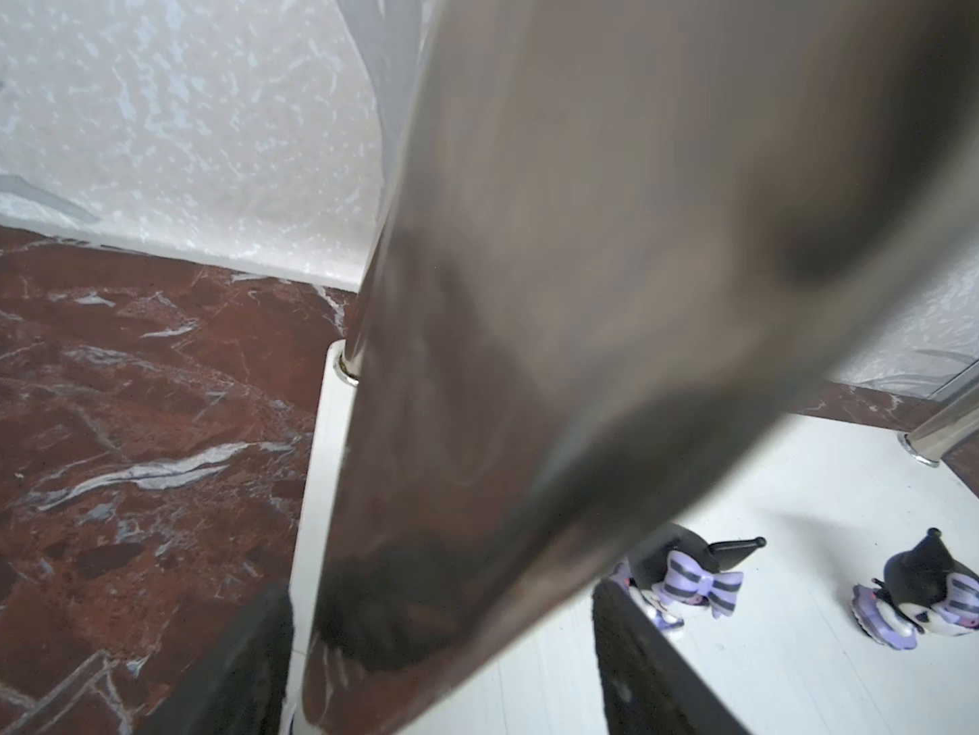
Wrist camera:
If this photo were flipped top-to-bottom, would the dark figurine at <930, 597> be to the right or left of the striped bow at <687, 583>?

Right

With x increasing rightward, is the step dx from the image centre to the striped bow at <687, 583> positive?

Yes

